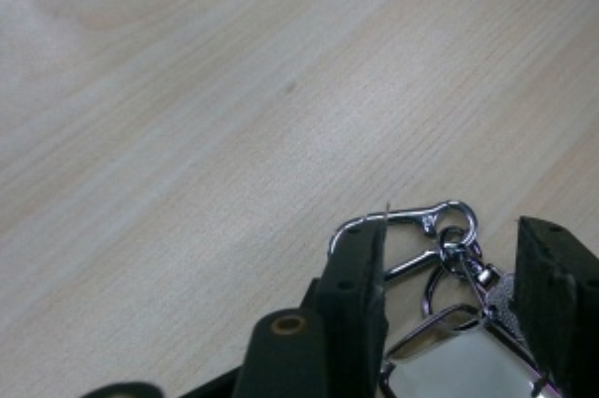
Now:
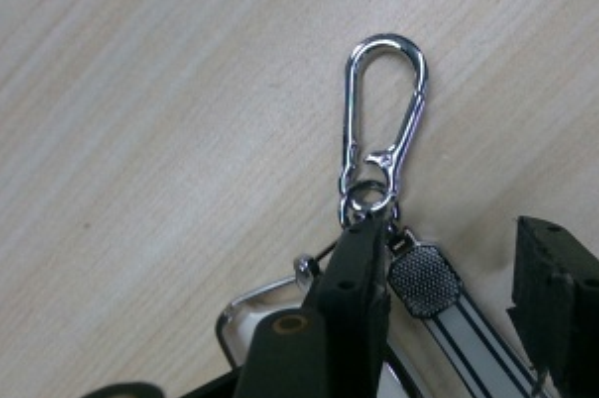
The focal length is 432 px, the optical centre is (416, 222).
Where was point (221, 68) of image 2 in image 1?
out of view
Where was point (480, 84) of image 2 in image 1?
hidden
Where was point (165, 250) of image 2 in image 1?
out of view
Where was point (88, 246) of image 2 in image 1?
out of view
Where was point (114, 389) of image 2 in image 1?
on the gripper
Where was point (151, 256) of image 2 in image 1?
out of view
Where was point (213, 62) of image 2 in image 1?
out of view
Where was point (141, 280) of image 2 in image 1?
out of view
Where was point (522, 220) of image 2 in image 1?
on the gripper
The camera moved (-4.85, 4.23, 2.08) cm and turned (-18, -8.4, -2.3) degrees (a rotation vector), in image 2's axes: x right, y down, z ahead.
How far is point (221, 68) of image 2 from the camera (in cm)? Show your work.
Same point in image 1: out of view, so can't triangulate
Depth ~ 11.3 cm
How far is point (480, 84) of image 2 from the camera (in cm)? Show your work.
Same point in image 1: hidden, so can't triangulate
Depth ~ 11.4 cm
